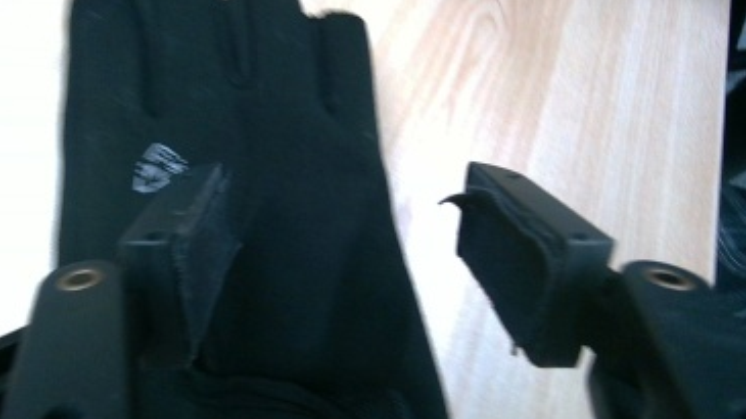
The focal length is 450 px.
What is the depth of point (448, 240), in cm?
16.1
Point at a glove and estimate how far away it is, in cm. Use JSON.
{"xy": [213, 78], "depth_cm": 16.6}
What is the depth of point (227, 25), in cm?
17.5
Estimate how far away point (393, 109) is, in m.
0.178
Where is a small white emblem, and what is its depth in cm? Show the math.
Location: (160, 164)
Edges: (135, 190), (174, 151)
Span in pixels = √((174 − 135)² + (190 − 151)²) = 55 px
Actual span ≈ 1.9 cm
Depth = focal length × actual span / span in pixels = 450 × 1.9 / 55 = 15.5 cm
